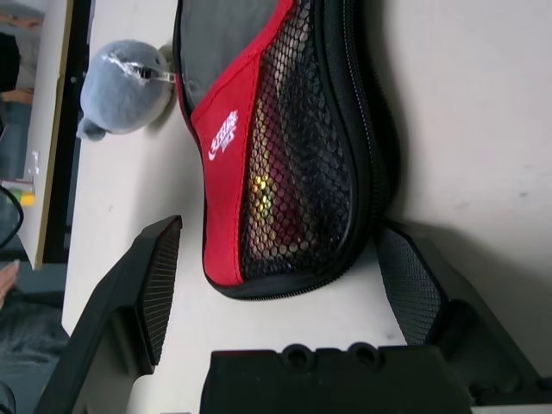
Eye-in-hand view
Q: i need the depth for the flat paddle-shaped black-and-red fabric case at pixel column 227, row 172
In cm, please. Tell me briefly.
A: Close to 18.5 centimetres.
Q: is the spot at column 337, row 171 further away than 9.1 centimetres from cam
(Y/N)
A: Y.
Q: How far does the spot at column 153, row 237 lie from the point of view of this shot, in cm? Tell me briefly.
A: The camera is 10.4 centimetres from the spot at column 153, row 237.
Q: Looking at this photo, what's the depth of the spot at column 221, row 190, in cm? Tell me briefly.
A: Around 18.9 centimetres.
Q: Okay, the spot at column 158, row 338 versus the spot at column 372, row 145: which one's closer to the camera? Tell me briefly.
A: The spot at column 158, row 338, I think.
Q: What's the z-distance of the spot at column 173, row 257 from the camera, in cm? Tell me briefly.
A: About 11.8 centimetres.
